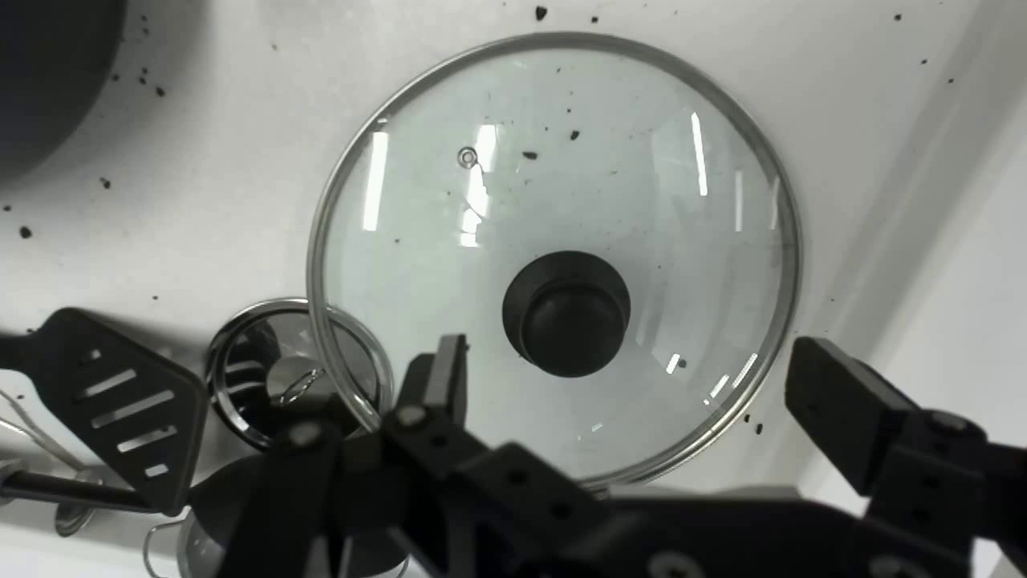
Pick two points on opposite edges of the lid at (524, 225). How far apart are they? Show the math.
Actual size ≈ 24.7 cm
Edge pixels: (347, 148), (782, 337)
Size in the image = sqrt((782 - 347)^2 + (337 - 148)^2) = 474 px
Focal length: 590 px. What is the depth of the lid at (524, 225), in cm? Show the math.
Depth = focal length * actual size / size in the image = 590 * 24.7 / 474 = 30.7 cm
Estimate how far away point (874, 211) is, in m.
0.30
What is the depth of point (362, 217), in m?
0.30
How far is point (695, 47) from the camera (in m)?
0.28
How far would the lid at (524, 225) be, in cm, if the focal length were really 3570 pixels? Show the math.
Depth = focal length * actual size / size in the image = 3570 * 24.7 / 474 = 186.0 cm
